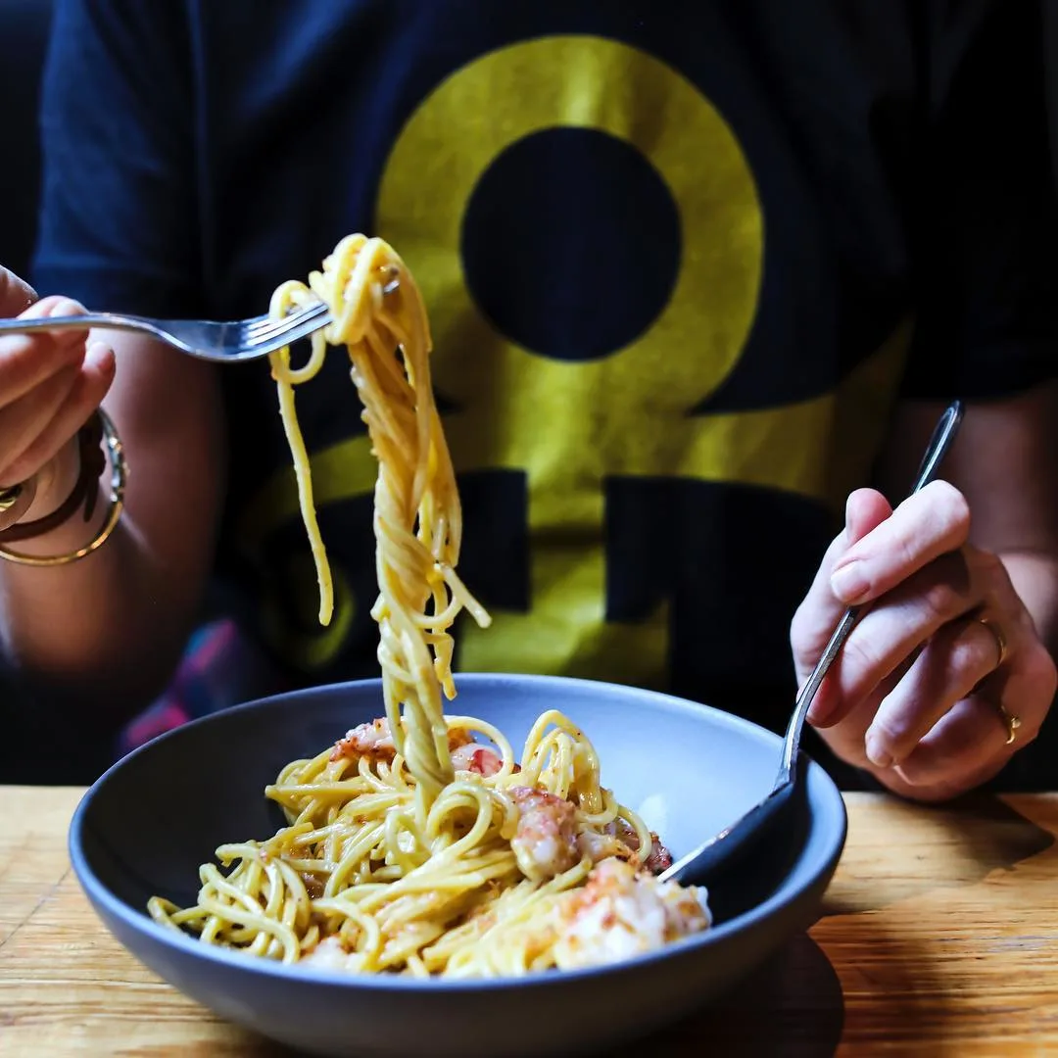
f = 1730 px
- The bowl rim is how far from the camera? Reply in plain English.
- From the viewpoint of this photo, the bowl rim is 0.447 m away.
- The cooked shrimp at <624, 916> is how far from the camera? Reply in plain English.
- From the viewpoint of this photo, the cooked shrimp at <624, 916> is 0.493 m away.
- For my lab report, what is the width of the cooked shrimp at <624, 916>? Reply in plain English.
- The span of the cooked shrimp at <624, 916> from edge to edge is 0.028 m.
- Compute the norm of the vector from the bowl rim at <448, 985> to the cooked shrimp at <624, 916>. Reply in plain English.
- The estimated distance from the cooked shrimp at <624, 916> to the bowl rim at <448, 985> is 0.067 m.
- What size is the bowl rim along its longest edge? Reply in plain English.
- A ruler laid along the bowl rim would read about 0.212 m.
